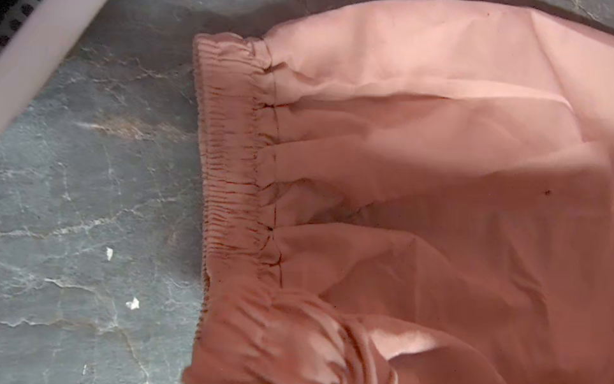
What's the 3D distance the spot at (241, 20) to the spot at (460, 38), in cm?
13.7

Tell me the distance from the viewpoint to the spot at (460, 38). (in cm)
27.6

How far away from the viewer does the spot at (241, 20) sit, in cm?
27.0

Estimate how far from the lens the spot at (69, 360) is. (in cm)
23.0

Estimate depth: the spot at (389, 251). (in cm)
25.2

